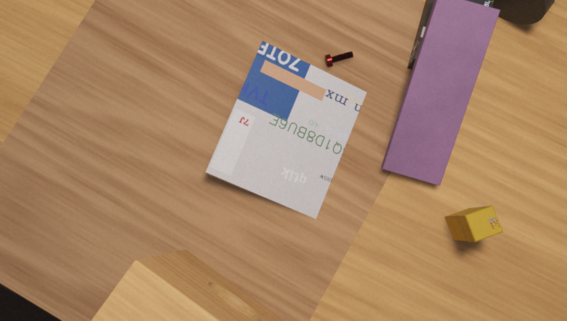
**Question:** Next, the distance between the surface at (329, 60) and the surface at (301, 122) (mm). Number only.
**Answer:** 60

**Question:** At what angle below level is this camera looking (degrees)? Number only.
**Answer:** 83

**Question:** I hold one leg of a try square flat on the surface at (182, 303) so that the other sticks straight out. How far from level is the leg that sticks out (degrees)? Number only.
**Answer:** 90

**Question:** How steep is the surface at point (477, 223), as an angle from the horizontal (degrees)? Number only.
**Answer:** 0

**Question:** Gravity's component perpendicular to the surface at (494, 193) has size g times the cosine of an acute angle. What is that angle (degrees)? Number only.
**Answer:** 0

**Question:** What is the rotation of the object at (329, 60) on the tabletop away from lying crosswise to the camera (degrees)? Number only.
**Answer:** 16

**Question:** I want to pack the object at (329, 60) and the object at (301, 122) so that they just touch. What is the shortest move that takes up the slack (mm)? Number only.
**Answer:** 6

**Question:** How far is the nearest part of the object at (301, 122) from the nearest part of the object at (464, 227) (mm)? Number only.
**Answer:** 101

